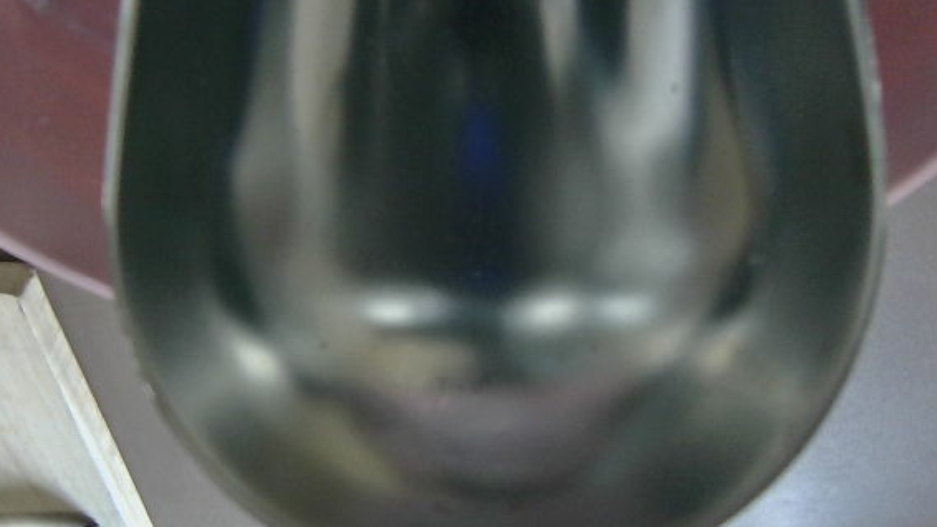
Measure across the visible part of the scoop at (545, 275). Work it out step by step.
True size ≈ 11.2 cm
Edge pixels: (118, 275), (876, 275)
Size in pixels = 876 - 118 = 758 px
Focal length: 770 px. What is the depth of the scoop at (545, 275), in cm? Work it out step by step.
Depth = focal length · true size / size in pixels = 770 · 11.2 / 758 = 11.4 cm
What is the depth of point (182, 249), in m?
0.107
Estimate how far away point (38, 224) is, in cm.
14.1
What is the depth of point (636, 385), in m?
0.110
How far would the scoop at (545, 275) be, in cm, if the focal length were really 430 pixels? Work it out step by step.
Depth = focal length · true size / size in pixels = 430 · 11.2 / 758 = 6.4 cm
